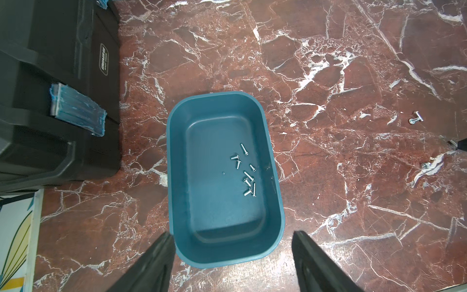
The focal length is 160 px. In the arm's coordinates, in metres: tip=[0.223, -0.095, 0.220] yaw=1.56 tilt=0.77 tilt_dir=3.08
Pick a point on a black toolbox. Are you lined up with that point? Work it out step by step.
Black toolbox: at (59, 40)
Going straight down, the gripper lands at: (226, 211)
Offset right in the picture: about -0.233 m
Offset up in the picture: about 0.214 m
Picture right, in the arm's axes = (cos(yaw), sin(yaw)) = (cos(1.56), sin(1.56)) = (0.011, 1.000)
Picture up, in the arm's axes = (-sin(yaw), cos(yaw)) = (-1.000, 0.011)
Move = offset right * picture right + offset up * picture up = -0.233 * (0.011, 1.000) + 0.214 * (-1.000, 0.011) = (-0.217, -0.231) m
Goal = tip + move = (0.223, -0.095) + (-0.217, -0.231) = (0.006, -0.326) m
Length of the move = sqrt((-0.217)^2 + (-0.231)^2) = 0.317 m
Lined up (within 0.02 m)? 0.317 >= 0.02, so no
